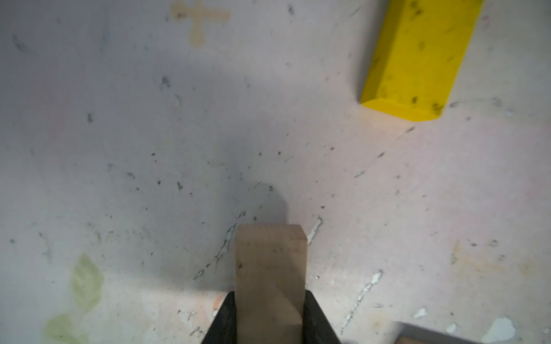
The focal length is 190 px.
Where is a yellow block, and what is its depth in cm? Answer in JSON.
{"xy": [427, 27], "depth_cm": 7.2}
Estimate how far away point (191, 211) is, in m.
0.093
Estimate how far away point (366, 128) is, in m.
0.089
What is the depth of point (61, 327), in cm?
10.1
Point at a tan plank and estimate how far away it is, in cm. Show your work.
Location: (268, 282)
Edges: (235, 284), (304, 284)
Size in pixels = 304 - 235 = 69 px
Actual size ≈ 2.8 cm
Distance = focal length × actual size / size in pixels = 190 × 2.8 / 69 = 7.7 cm
